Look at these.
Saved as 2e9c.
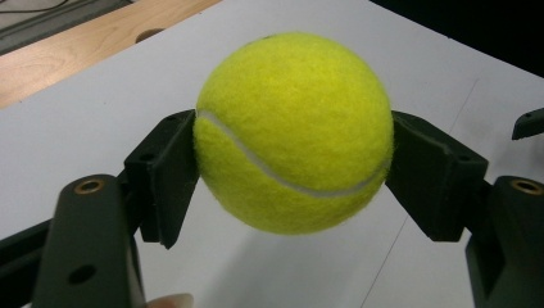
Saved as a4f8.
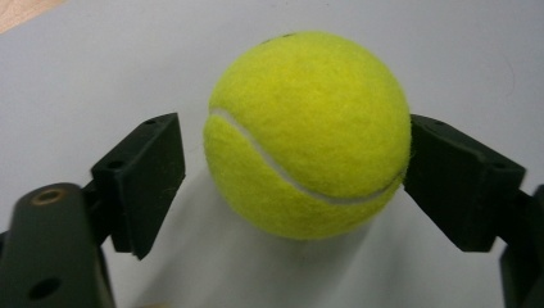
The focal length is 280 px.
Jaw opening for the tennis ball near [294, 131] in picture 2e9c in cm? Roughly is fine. approx. 7 centimeters
